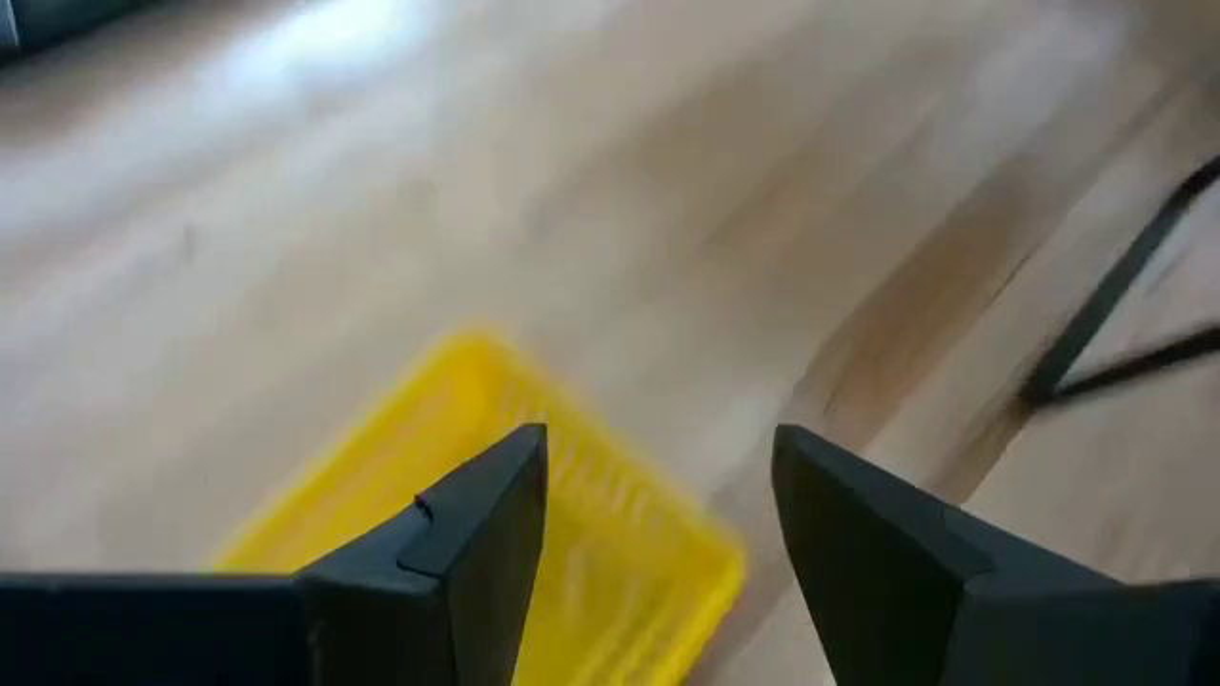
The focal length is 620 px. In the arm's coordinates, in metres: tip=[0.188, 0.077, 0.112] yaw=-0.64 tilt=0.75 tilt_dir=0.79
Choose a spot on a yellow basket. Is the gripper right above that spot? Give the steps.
Yellow basket: at (641, 568)
Going straight down, the gripper lands at: (596, 533)
Error right in the image ≈ 0.017 m
Error up in the image ≈ -0.012 m
Image right, in the arm's axes = (cos(yaw), sin(yaw)) = (cos(-0.64), sin(-0.64)) = (0.802, -0.597)
Image up, in the arm's axes = (-sin(yaw), cos(yaw)) = (0.597, 0.802)
Move = error right × image right + error up × image up = 0.017 × (0.802, -0.597) + (-0.012) × (0.597, 0.802) = (0.006, -0.020) m
New position = tip + move = (0.188, 0.077) + (0.006, -0.020) = (0.194, 0.057) m
Distance to move = √(0.006² + (-0.020)²) = 0.021 m
Lined up (within 0.02 m)? 0.021 ≥ 0.02, so no
